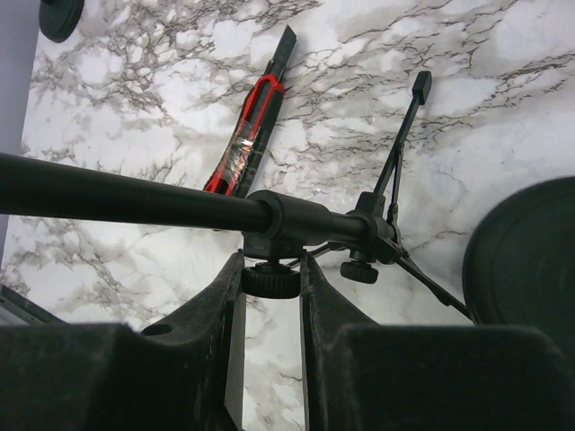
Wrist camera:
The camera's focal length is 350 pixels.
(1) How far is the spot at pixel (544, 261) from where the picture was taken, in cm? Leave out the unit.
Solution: 16.9
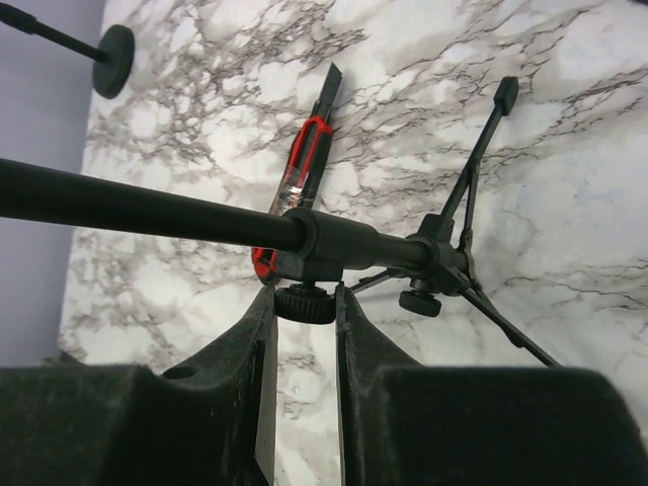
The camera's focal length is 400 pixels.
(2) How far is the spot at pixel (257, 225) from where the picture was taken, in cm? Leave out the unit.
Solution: 10.8
